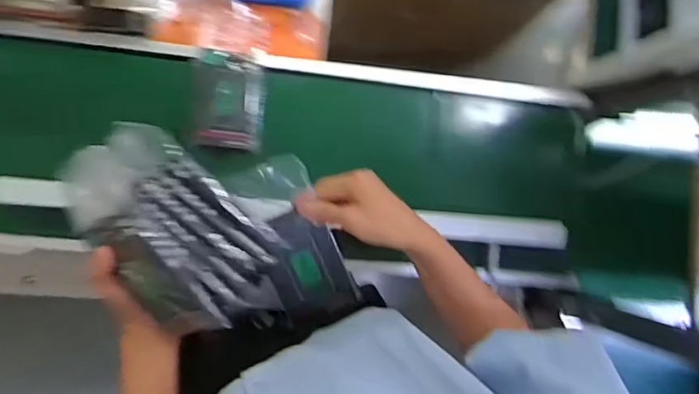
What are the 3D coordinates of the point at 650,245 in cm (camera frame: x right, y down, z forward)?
(42.7, 6.9, 72.8)

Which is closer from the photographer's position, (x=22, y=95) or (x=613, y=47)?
(x=22, y=95)

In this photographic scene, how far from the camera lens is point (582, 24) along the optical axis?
92.9cm

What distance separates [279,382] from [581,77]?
31.34 inches

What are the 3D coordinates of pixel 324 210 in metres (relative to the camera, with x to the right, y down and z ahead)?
(-0.024, 0.013, 0.500)

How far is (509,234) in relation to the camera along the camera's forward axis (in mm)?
750

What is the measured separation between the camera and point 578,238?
0.855 metres

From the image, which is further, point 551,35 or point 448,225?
point 551,35

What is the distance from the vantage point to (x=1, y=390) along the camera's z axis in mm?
1364

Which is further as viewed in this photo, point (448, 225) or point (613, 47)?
point (613, 47)

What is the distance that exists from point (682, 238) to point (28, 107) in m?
0.906

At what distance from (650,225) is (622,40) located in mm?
334

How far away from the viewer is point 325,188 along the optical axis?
0.507 m

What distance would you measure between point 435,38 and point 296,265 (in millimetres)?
792

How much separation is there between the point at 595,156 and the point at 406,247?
429mm

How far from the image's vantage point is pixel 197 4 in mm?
764

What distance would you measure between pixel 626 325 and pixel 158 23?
0.827 meters

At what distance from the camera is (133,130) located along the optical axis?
1.501 feet

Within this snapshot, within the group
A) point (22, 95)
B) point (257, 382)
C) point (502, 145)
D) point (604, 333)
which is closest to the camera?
point (257, 382)

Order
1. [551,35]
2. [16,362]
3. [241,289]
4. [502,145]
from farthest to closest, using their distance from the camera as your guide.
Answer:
1. [16,362]
2. [551,35]
3. [502,145]
4. [241,289]

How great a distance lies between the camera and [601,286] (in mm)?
844

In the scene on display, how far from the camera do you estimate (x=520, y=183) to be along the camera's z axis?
2.979 feet

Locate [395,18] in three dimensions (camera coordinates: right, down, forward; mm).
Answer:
(106, -411, 1177)
